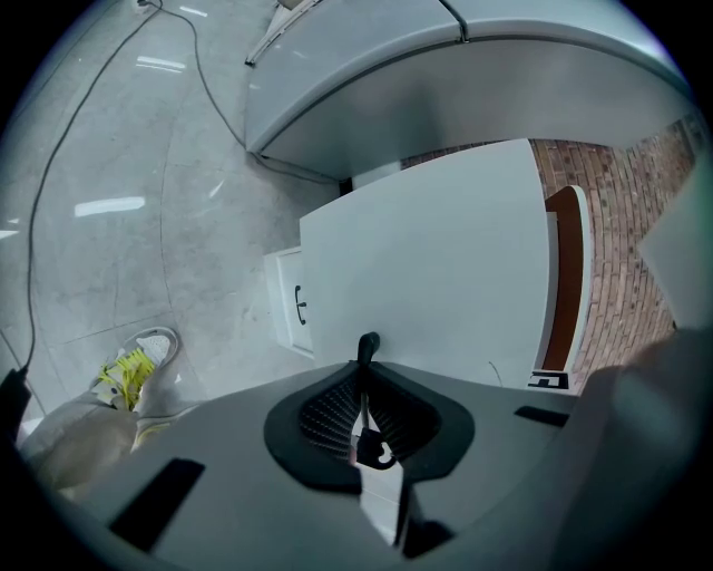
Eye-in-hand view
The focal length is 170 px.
**Question:** The spot at pixel column 269, row 311 to the spot at pixel column 216, row 219, how far?
1: 32.0 cm
2: 20.0 cm
**Answer:** 1

**Question:** Which sits further from the lens, the spot at pixel column 273, row 161 or the spot at pixel column 314, row 385?
1: the spot at pixel column 273, row 161
2: the spot at pixel column 314, row 385
**Answer:** 1

**Question:** Which is the far one, the spot at pixel column 216, row 219 or the spot at pixel column 269, row 311?
1: the spot at pixel column 216, row 219
2: the spot at pixel column 269, row 311
**Answer:** 2

**Question:** Tell me the distance from the viewpoint to the spot at pixel column 262, row 356.
1: 47.5 cm
2: 22.8 cm
**Answer:** 1

